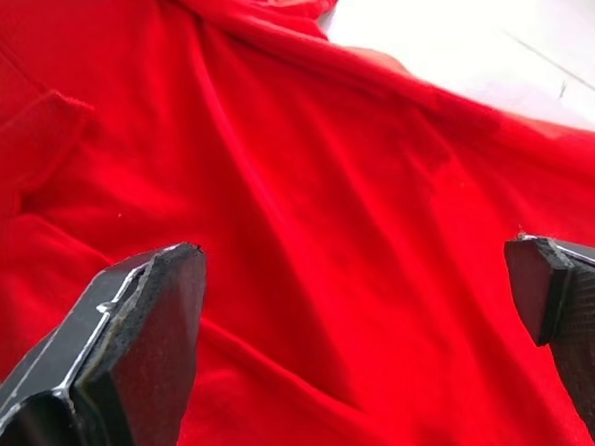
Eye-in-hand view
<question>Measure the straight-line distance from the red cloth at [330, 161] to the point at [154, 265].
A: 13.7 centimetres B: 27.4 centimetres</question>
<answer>A: 13.7 centimetres</answer>
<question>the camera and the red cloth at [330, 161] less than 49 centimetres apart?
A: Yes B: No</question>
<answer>A: Yes</answer>
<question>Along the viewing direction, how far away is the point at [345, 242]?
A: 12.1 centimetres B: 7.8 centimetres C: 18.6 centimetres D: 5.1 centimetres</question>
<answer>C: 18.6 centimetres</answer>
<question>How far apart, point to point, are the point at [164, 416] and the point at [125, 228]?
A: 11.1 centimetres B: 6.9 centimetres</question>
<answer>A: 11.1 centimetres</answer>
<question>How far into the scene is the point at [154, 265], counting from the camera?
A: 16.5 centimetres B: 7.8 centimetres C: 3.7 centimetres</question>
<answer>B: 7.8 centimetres</answer>
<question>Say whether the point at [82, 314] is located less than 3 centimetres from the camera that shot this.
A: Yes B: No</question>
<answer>B: No</answer>
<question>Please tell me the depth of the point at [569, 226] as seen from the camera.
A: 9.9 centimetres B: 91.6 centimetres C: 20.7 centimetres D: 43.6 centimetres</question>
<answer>C: 20.7 centimetres</answer>
